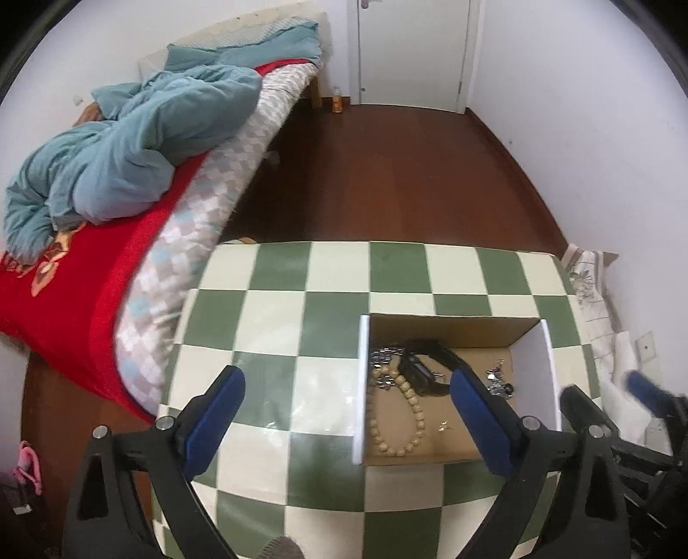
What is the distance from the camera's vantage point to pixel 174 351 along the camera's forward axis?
273 millimetres

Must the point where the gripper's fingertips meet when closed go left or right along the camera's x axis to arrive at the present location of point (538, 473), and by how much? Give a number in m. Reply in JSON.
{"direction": "right", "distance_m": 0.049}

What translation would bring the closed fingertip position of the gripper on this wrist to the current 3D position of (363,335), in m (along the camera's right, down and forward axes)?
(0.014, 0.000, 0.076)

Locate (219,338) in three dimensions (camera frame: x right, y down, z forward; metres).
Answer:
(-0.150, 0.056, 0.284)

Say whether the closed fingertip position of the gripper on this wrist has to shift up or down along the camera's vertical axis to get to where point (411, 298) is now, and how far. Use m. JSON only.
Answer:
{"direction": "up", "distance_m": 0.027}

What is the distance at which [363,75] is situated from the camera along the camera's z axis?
1.499 meters

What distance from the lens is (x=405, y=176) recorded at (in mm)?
1172

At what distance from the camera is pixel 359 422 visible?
17.1 centimetres

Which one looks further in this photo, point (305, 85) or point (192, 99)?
point (305, 85)

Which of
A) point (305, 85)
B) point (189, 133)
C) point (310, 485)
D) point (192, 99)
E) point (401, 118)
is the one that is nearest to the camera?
point (310, 485)

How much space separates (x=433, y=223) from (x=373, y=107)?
4.487ft

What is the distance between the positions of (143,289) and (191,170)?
0.287 m

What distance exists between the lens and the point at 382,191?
110.7 cm

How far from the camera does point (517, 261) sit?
32.9 cm

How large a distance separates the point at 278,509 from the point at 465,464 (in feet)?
0.627

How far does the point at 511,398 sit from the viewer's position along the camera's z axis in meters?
0.232

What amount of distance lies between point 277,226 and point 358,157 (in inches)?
24.41

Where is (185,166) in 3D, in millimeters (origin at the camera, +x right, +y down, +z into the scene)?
(-337, -263, 432)

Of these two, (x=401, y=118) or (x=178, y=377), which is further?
(x=401, y=118)

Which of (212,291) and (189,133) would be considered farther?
(189,133)

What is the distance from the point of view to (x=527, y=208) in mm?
1073

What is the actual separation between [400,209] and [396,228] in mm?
115

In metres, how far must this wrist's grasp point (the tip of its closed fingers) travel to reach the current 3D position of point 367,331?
0.082

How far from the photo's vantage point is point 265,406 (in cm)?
24.4

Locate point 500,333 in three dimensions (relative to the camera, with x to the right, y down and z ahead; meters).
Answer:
(0.158, 0.043, 0.234)

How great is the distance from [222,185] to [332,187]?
74.7cm

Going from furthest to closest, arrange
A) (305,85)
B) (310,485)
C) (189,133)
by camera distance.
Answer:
(305,85), (189,133), (310,485)
